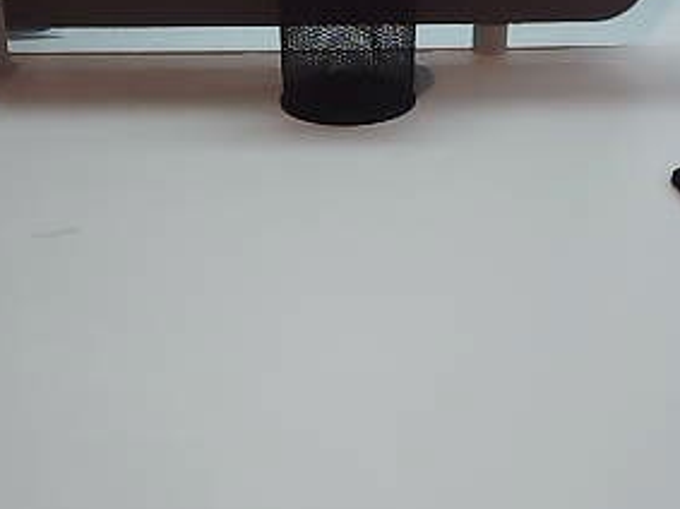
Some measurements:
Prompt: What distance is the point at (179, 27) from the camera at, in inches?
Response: About 32.2 in from the camera.

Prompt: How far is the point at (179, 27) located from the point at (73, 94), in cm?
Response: Approximately 14.4 cm.

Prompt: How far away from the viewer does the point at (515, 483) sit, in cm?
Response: Depth: 36.1 cm.

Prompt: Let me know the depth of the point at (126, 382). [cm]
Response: Looks like 41.7 cm.

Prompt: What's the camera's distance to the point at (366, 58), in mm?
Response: The depth is 639 mm.

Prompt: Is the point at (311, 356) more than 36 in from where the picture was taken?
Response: no

